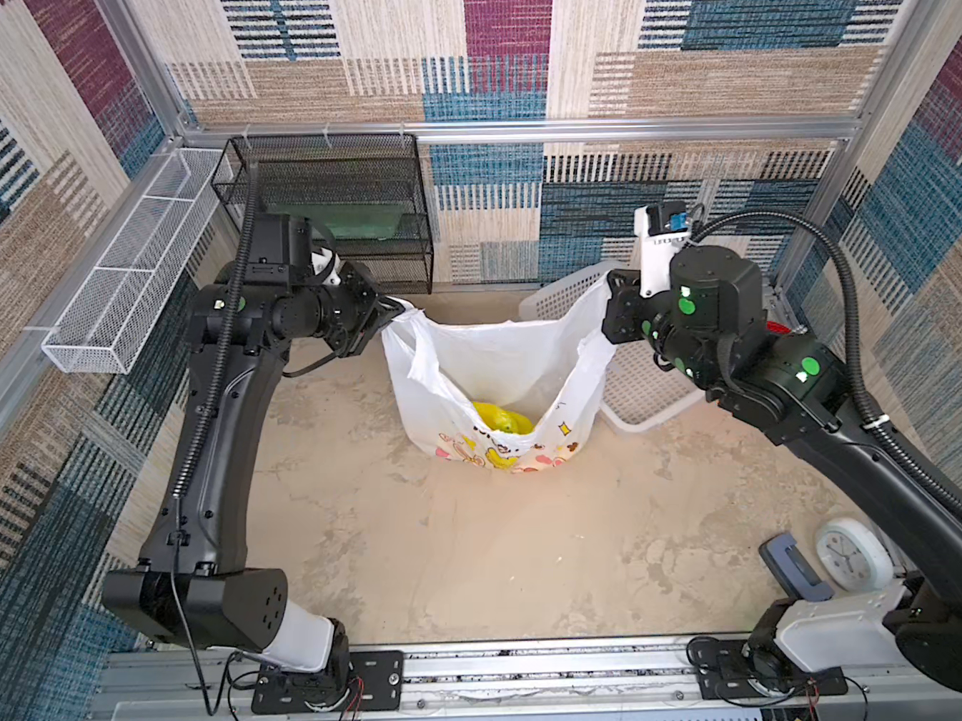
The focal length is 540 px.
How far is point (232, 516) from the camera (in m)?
0.431
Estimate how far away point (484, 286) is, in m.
1.262
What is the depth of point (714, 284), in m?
0.433
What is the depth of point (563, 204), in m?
1.120
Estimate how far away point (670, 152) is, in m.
1.032
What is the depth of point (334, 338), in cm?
64.7
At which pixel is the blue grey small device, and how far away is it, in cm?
(775, 547), 84.0 cm
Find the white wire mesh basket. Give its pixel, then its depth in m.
(102, 329), 0.713 m
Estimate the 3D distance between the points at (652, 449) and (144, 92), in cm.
104.3
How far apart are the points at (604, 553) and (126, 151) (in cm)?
97.0
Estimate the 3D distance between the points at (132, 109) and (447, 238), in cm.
58.1
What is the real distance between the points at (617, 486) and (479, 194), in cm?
61.9
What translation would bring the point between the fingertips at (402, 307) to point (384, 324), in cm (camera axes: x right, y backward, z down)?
-1.2, 5.3, 2.3
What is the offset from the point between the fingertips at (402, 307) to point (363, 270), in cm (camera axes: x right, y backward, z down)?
-2.9, 8.5, -3.8
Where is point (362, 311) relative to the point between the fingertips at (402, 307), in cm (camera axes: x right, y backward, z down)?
-2.7, 9.8, 1.0
